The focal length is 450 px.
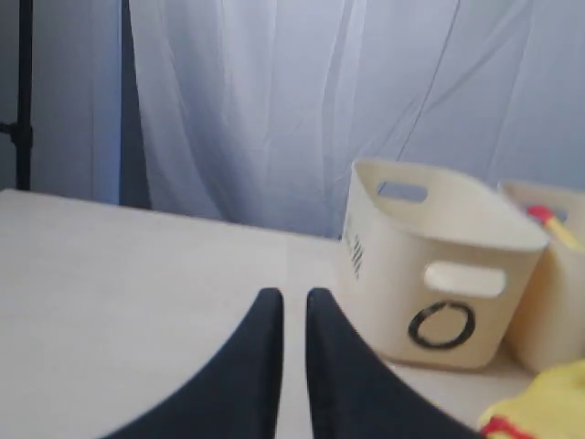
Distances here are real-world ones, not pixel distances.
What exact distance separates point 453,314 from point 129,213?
0.49 meters

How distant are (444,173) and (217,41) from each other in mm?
459

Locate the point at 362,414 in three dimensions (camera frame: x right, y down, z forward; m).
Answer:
(0.010, 0.031, 0.065)

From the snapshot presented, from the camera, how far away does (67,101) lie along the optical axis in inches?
38.47

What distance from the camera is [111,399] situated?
37.0 centimetres

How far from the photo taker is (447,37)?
74.1cm

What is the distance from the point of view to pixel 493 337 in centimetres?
44.9

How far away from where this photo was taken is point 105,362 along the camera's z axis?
405 millimetres

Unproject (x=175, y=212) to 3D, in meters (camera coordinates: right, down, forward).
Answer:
(-0.252, 0.030, 0.985)

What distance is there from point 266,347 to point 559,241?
44.4 centimetres

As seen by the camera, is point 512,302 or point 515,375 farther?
point 515,375

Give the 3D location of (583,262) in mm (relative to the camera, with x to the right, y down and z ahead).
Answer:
(274, 60, 426)

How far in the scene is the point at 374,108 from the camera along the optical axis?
0.79m

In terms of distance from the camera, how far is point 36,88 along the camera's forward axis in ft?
3.20

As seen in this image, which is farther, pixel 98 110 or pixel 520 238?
pixel 98 110

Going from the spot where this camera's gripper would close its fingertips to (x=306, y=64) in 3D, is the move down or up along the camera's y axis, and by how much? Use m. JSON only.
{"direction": "up", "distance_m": 0.266}

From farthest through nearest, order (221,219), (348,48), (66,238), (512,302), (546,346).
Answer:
1. (221,219)
2. (348,48)
3. (66,238)
4. (546,346)
5. (512,302)

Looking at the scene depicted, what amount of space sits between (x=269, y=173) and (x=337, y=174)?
13.3 cm

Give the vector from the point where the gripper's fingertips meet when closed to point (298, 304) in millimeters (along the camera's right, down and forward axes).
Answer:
(7, 94, 418)

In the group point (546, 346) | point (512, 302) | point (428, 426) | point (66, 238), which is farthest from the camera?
point (66, 238)

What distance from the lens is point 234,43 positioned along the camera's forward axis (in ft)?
2.62

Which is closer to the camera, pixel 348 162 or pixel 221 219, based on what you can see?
pixel 348 162

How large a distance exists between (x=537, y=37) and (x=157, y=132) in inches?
27.87

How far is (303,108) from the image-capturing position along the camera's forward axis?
81.2 centimetres

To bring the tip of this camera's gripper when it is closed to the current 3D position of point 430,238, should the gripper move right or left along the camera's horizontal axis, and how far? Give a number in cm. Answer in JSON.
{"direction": "right", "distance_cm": 12.5}

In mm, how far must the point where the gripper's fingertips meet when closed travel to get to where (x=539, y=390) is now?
343

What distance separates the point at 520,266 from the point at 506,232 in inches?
4.52
